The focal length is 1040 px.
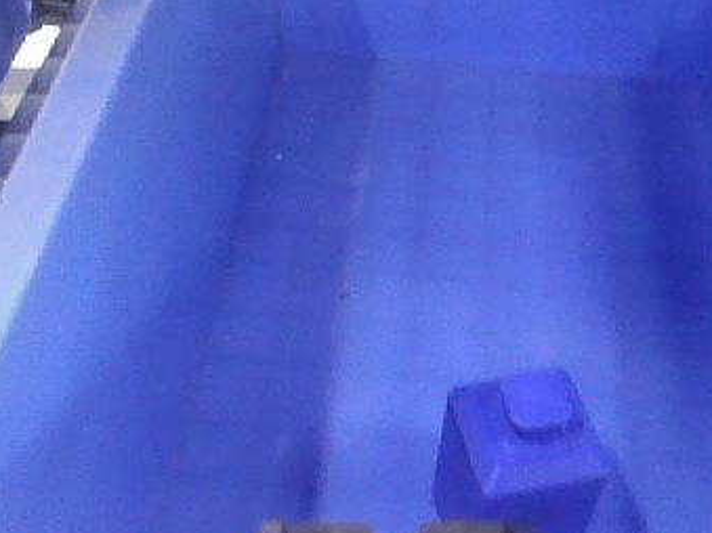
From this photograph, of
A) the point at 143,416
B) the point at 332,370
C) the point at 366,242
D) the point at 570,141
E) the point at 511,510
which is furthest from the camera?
the point at 570,141

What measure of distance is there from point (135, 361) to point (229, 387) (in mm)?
80

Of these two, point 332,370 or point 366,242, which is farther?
point 366,242

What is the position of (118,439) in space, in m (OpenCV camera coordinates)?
(-0.073, 0.053, 0.319)

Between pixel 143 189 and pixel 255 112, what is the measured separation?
0.622 feet

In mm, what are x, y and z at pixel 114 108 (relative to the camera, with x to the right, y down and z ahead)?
(-69, -45, 301)

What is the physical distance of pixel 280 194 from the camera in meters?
0.494

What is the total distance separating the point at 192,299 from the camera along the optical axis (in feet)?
1.321

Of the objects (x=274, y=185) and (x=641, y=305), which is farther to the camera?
(x=274, y=185)

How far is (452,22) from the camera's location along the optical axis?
55.6 centimetres

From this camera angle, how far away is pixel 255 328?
0.432m

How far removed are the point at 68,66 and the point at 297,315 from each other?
16.4cm

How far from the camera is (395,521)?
1.191ft

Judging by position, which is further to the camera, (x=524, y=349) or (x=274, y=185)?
(x=274, y=185)

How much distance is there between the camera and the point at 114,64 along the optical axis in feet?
1.008

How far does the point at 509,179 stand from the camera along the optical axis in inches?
19.89

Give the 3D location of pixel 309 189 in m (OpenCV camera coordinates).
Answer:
(-0.022, -0.037, 0.498)

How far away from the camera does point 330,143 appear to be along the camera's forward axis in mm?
522

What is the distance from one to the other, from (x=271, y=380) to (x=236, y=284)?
2.27 inches

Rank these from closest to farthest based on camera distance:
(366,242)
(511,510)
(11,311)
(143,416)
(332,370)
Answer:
(11,311) → (511,510) → (143,416) → (332,370) → (366,242)

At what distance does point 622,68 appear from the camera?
0.563 m

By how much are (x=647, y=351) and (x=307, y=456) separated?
151mm

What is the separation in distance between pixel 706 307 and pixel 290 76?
24.9cm
